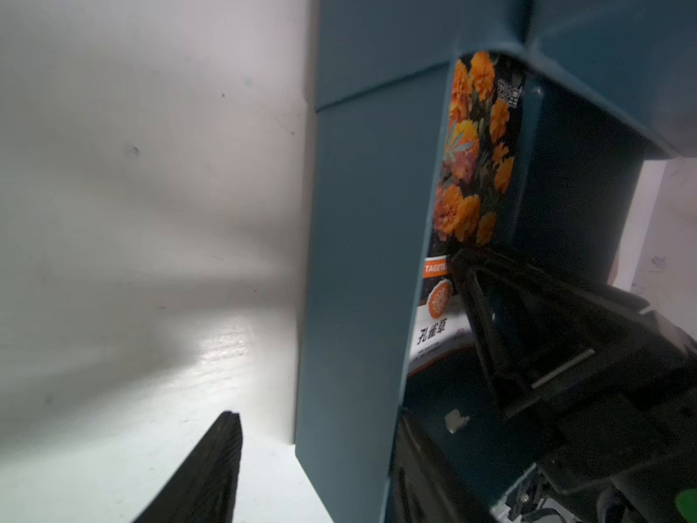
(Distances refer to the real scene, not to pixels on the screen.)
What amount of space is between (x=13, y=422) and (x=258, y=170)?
10.3 cm

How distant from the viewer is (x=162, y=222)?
88 mm

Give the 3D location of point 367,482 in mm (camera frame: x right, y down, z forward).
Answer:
(6, 73, 105)

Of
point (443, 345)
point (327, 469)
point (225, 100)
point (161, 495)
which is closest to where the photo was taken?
point (161, 495)

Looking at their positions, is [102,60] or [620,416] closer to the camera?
[102,60]

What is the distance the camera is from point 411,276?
8.4cm

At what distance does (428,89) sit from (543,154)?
163 millimetres

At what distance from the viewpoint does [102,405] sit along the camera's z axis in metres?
0.09

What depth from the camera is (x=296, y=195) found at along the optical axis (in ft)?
0.38

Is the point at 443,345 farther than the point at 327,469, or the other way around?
the point at 443,345

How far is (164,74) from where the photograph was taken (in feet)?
0.26

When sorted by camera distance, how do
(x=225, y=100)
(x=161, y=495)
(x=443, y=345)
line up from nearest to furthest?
(x=161, y=495), (x=225, y=100), (x=443, y=345)

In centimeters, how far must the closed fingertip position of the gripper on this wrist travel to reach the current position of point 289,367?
4.1

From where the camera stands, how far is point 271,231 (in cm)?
11.2

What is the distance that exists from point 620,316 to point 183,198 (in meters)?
0.17

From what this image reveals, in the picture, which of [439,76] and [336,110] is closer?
[439,76]

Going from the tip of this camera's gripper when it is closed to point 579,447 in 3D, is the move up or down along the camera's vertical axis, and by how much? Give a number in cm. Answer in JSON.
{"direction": "down", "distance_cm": 2.2}

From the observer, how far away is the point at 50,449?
3.25 inches

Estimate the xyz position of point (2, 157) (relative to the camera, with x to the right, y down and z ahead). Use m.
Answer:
(-0.086, -0.024, 0.063)

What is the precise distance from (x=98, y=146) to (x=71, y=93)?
13 millimetres

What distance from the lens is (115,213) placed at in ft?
0.26

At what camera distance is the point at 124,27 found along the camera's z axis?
0.07m

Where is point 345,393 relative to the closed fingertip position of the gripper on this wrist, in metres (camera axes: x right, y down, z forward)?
(0.009, -0.003, 0.015)

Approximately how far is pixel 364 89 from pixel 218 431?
0.10 m

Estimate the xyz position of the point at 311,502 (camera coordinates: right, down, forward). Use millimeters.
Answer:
(-21, 124, 161)

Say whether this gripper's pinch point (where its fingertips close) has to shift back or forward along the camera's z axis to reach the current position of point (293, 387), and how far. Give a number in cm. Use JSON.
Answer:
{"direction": "forward", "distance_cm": 4.2}

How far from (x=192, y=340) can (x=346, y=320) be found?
0.188 ft
